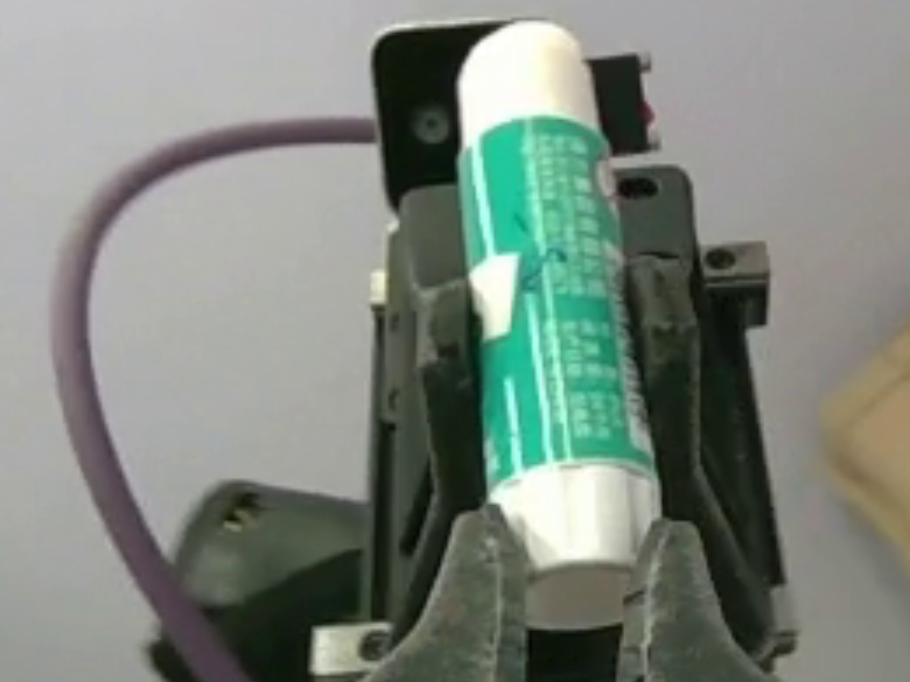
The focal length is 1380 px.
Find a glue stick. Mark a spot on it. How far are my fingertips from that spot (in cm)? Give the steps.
Where the fingertips would meet: pixel (607, 557), depth ~ 14.9 cm
Glue stick: pixel (561, 400), depth ~ 15.1 cm
Forward = object depth - fingertip depth = 15.1 - 14.9 = 0.2 cm
Right of the fingertips ~ -0.5 cm
Down from the fingertips ~ -1.7 cm
Straight-line distance = sqrt(forward**2 + right**2 + down**2) = sqrt(0.2**2 + (-0.5)**2 + (-1.7)**2) = 1.8 cm
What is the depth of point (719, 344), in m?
0.26
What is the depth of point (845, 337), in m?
0.76
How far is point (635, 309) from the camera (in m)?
0.16
